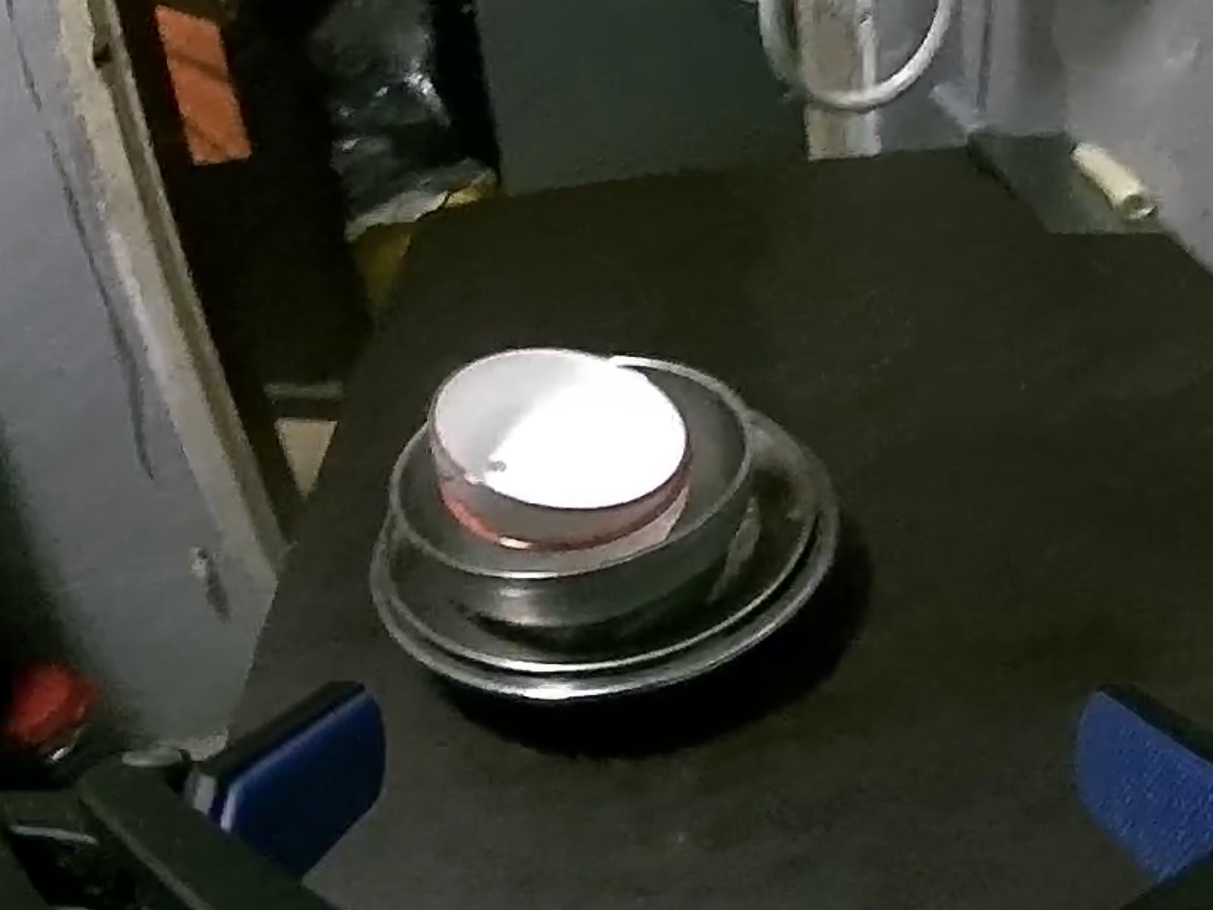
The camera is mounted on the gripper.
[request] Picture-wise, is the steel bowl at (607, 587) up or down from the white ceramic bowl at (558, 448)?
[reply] down
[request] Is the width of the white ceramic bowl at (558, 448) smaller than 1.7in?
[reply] No.
